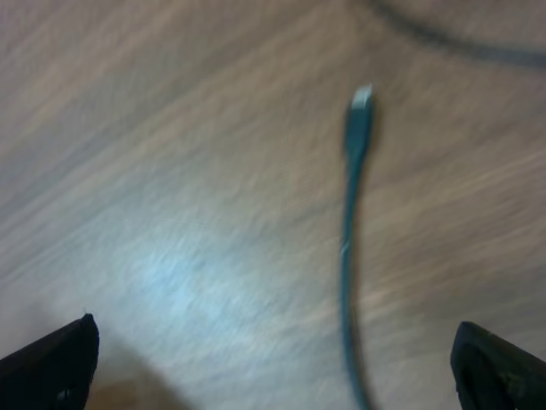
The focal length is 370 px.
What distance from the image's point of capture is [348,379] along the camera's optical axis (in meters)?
0.16

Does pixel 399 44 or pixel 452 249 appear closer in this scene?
pixel 452 249

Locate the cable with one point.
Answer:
(346, 262)

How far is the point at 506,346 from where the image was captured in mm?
76

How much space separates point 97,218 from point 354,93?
6.96 inches

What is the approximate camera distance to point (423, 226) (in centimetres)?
15.6

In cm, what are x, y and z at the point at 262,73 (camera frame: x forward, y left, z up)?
(20.0, 0.6, 7.1)

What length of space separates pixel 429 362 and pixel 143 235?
0.539ft

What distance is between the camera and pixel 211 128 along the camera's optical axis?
21.0 centimetres

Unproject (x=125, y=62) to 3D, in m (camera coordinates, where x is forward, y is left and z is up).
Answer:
(0.247, 0.099, 0.096)

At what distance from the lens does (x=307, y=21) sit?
0.19 meters

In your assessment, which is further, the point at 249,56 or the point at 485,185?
the point at 249,56

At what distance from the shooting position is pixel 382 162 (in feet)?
0.55

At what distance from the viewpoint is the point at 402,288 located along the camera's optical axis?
0.16 metres

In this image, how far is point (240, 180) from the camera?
0.20m

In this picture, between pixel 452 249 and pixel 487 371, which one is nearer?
pixel 487 371

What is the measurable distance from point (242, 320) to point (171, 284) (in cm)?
4.9
